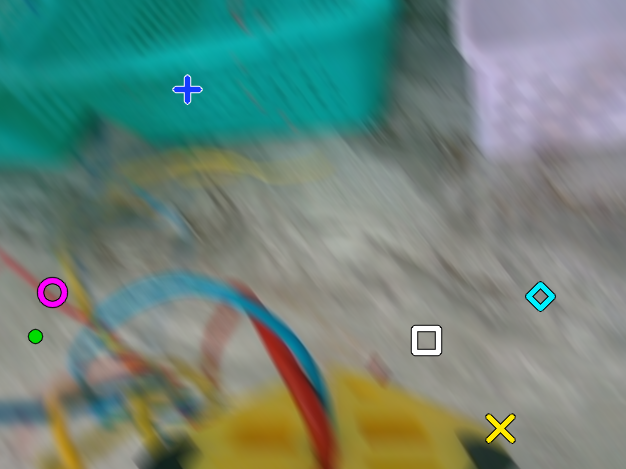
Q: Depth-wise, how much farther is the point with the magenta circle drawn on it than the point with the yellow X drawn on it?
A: Close to 130 mm.
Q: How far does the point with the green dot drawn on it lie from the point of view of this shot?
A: Around 292 mm.
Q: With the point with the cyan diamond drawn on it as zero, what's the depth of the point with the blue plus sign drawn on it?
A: 51 mm farther.
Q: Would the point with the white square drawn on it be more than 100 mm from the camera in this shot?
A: Yes
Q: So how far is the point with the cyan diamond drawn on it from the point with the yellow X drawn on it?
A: About 64 mm apart.
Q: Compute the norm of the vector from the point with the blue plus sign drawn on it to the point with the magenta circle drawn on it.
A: About 183 mm.
